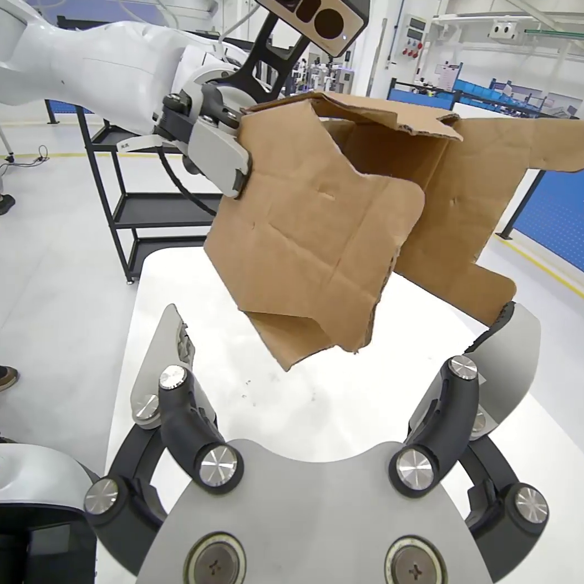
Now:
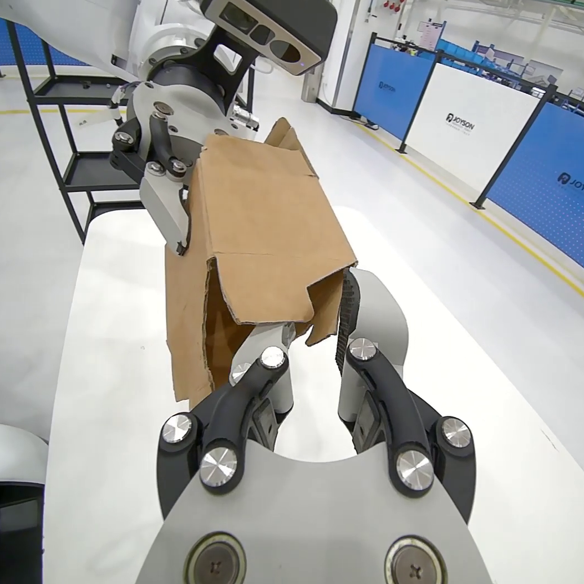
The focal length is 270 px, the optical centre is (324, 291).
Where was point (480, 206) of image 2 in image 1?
[506, 236]
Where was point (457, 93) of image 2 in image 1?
hidden
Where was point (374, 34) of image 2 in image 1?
[394, 79]
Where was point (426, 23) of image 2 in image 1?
[443, 66]
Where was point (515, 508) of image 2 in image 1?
[563, 555]
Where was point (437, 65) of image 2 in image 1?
[456, 104]
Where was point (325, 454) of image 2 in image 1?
hidden
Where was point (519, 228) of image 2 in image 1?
[549, 257]
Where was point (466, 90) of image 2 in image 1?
hidden
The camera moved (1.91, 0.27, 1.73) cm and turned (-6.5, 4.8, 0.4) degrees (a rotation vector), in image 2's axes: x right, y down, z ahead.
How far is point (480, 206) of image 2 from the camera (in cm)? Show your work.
In image 1: (506, 236)
Lens distortion: too large to triangulate
Depth by eye ~ 277.3 cm
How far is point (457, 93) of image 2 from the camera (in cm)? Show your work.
In image 1: hidden, so can't triangulate
Depth by eye ~ 276.4 cm
